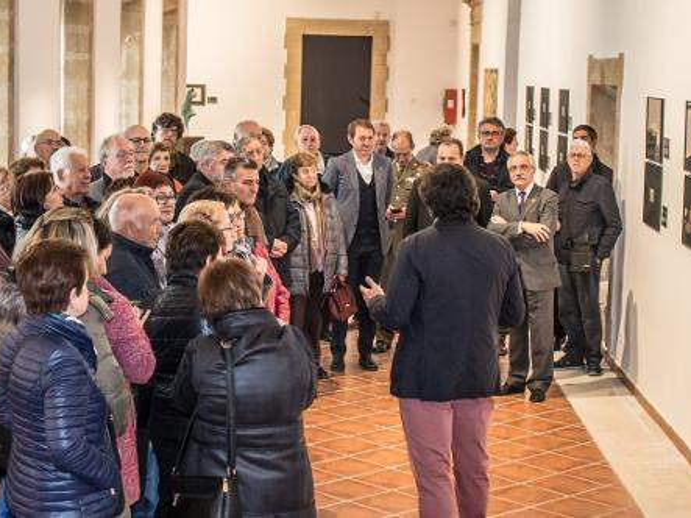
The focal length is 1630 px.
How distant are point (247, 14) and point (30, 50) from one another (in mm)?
15468

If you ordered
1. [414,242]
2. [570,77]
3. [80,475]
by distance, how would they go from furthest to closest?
[570,77] → [414,242] → [80,475]

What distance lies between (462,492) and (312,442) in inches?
115

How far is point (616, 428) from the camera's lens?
10.6 metres

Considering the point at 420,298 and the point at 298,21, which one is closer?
the point at 420,298

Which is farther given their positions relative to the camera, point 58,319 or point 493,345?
point 493,345

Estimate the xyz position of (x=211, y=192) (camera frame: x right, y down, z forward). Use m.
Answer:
(-0.66, -0.33, 8.05)

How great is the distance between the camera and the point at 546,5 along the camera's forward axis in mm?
17576

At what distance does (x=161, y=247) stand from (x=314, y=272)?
3.27 meters

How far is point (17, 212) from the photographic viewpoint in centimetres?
844

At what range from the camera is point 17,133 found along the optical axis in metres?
12.4

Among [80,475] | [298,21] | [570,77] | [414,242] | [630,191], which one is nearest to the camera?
[80,475]

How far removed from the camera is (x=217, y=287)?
5589 millimetres

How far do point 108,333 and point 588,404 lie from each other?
605cm

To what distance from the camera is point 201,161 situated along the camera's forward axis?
33.8 feet

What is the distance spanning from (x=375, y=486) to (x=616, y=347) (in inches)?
158

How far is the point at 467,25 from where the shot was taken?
26418mm

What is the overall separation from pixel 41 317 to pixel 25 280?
132 mm

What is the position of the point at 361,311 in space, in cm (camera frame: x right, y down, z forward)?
(12, 39, 1214)

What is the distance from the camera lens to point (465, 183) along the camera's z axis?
6.98m

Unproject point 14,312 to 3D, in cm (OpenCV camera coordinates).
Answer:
(-116, 19, 570)

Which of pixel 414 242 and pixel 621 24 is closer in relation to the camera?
pixel 414 242

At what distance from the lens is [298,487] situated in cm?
571
